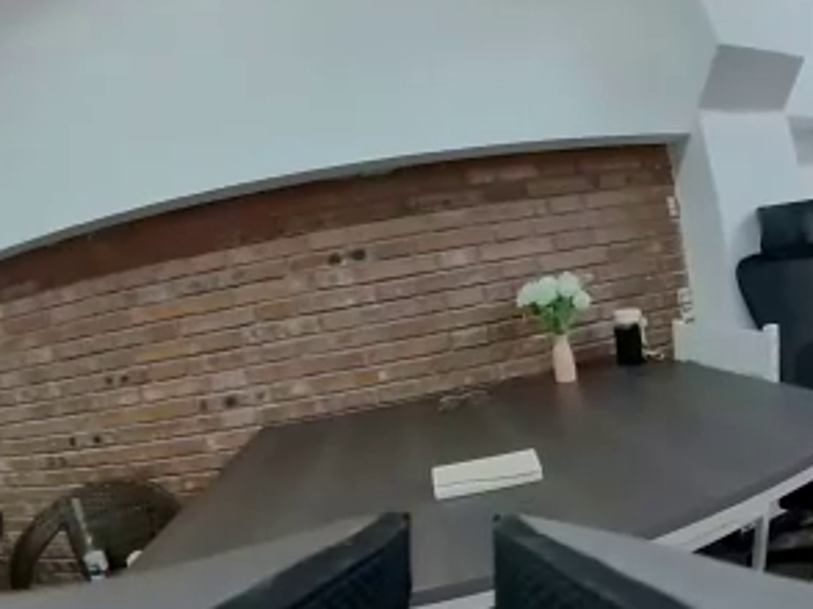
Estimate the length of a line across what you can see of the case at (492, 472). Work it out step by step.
Real size ≈ 16.6 cm
Edges: (432, 484), (540, 464)
Apparent size = √((540 - 432)² + (484 - 464)²) = 110 px
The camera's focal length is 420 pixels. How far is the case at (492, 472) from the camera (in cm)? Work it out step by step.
Depth = focal length × real size / apparent size = 420 × 16.6 / 110 = 63.4 cm
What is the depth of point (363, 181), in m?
1.160
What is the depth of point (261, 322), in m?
1.132
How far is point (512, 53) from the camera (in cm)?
106.3
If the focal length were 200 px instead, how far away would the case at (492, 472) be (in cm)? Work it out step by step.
Depth = focal length × real size / apparent size = 200 × 16.6 / 110 = 30.2 cm
